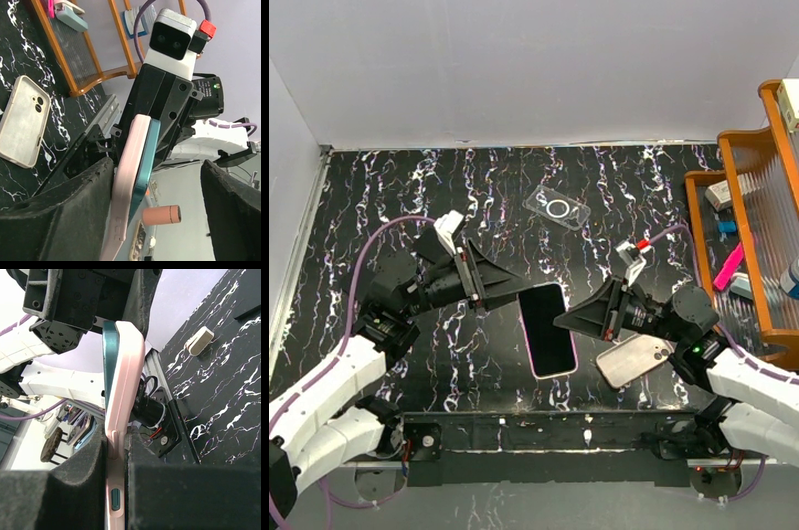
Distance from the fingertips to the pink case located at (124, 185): 1.1 inches.
